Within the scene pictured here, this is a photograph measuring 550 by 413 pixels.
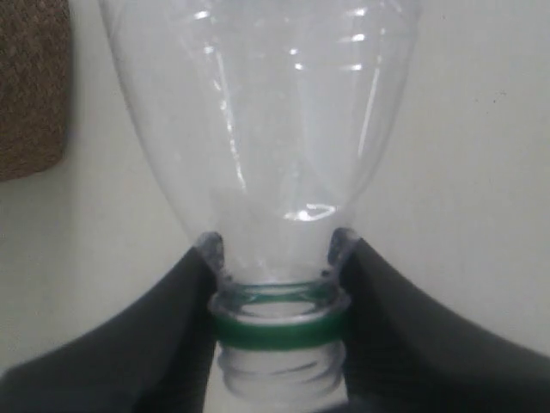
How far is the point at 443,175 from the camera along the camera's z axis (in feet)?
0.972

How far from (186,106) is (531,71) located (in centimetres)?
25.1

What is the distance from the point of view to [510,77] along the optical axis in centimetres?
28.2

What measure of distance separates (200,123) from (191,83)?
0.113 ft

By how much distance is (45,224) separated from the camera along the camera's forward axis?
0.387 m

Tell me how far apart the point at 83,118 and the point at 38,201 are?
8.9 centimetres

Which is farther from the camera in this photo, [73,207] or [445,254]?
[73,207]

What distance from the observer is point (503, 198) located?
11.19 inches

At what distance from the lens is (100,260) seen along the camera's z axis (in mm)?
370

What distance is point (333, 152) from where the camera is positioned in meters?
0.320

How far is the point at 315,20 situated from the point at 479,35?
4.58 inches

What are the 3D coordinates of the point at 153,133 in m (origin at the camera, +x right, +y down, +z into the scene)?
(-0.101, -0.045, 0.357)

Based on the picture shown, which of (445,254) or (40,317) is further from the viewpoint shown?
(40,317)

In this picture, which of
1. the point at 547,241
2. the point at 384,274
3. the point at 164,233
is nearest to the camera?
the point at 384,274

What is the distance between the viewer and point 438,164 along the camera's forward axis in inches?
11.69

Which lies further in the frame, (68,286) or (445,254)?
(68,286)

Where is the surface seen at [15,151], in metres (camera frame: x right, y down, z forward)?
(-0.175, -0.024, 0.290)

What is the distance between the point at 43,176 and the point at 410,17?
33.8cm

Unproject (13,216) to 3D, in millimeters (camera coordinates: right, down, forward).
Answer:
(-242, 27, 398)

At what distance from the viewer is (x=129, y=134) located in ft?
1.199

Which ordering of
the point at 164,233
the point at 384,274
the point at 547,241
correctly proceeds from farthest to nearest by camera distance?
the point at 164,233 → the point at 547,241 → the point at 384,274

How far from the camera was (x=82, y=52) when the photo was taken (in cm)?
37.9

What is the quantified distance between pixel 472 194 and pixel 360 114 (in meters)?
0.095
